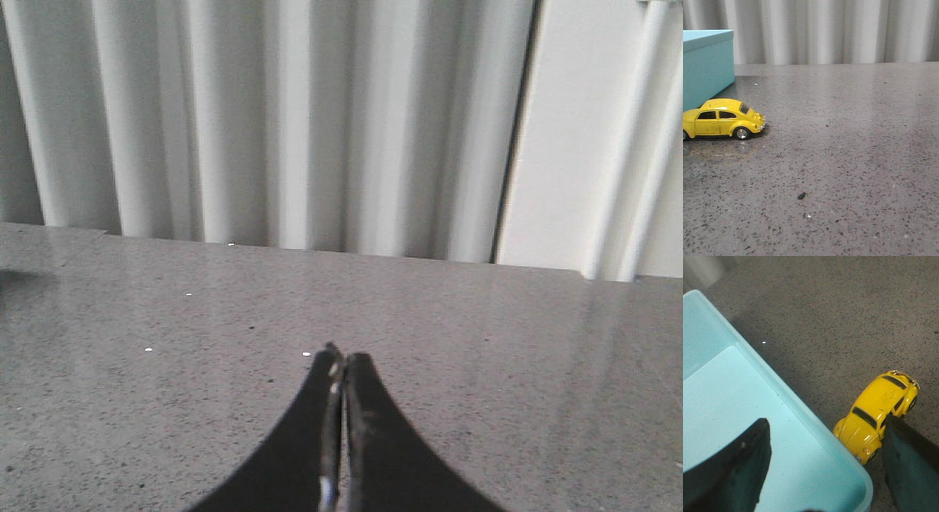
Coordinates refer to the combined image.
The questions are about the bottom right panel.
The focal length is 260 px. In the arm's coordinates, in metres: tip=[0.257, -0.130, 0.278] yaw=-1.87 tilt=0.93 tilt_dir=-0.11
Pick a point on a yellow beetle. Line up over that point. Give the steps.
Yellow beetle: at (876, 416)
Where the gripper would land: (859, 496)
Offset right in the picture ~ 0.024 m
Offset up in the picture ~ 0.062 m
Picture right, in the arm's axes = (cos(yaw), sin(yaw)) = (cos(-1.87), sin(-1.87)) = (-0.295, -0.956)
Picture up, in the arm's axes = (-sin(yaw), cos(yaw)) = (0.956, -0.295)
Move = offset right * picture right + offset up * picture up = 0.024 * (-0.295, -0.956) + 0.062 * (0.956, -0.295) = (0.052, -0.041) m
Goal = tip + move = (0.257, -0.130) + (0.052, -0.041) = (0.309, -0.171) m
Distance to move = sqrt(0.052**2 + (-0.041)**2) = 0.066 m
Lined up before the move (within 0.02 m)? 0.066 >= 0.02, so no
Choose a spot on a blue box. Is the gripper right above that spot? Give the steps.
Blue box: at (732, 416)
Where the gripper would land: (859, 496)
Offset right in the picture ~ -0.152 m
Offset up in the picture ~ 0.092 m
Picture right, in the arm's axes = (cos(yaw), sin(yaw)) = (cos(-1.87), sin(-1.87)) = (-0.295, -0.956)
Picture up, in the arm's axes = (-sin(yaw), cos(yaw)) = (0.956, -0.295)
Move = offset right * picture right + offset up * picture up = -0.152 * (-0.295, -0.956) + 0.092 * (0.956, -0.295) = (0.133, 0.118) m
Goal = tip + move = (0.257, -0.130) + (0.133, 0.118) = (0.390, -0.012) m
Distance to move = sqrt(0.133**2 + 0.118**2) = 0.178 m
Lined up (within 0.02 m)? 0.178 >= 0.02, so no
